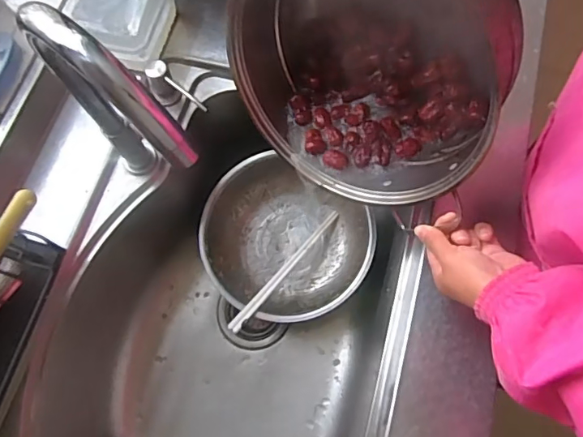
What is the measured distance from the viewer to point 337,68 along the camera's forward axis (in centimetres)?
55.3

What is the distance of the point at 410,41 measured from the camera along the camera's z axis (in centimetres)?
50.0

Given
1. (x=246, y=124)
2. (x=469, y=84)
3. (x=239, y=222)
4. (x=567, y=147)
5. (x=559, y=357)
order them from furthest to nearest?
(x=239, y=222)
(x=246, y=124)
(x=469, y=84)
(x=567, y=147)
(x=559, y=357)

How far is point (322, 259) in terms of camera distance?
756 mm

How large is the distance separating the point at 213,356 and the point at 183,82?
0.39 m

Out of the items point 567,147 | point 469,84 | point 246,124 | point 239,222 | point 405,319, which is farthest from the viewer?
point 239,222

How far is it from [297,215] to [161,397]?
324 mm

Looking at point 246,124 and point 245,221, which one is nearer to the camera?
point 246,124

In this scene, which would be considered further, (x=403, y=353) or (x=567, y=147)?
(x=403, y=353)

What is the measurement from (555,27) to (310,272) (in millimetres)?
1375

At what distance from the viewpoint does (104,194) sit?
0.60 meters

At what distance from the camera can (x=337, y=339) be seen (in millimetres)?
720

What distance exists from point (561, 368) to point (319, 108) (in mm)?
355

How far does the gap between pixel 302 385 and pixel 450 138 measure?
1.295 feet

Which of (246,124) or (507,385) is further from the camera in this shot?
(246,124)

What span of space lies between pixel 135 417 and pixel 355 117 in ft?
1.62

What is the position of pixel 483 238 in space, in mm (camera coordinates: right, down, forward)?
(183, 19, 468)

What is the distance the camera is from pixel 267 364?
0.71 meters

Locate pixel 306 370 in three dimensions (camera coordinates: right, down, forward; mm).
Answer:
(21, 214, 709)

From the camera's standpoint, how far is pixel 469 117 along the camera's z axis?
50.8 cm

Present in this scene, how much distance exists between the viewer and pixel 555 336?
0.36m

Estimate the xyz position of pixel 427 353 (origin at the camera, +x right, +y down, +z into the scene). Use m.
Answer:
(0.142, 0.140, 0.520)

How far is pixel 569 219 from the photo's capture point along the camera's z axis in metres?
0.34
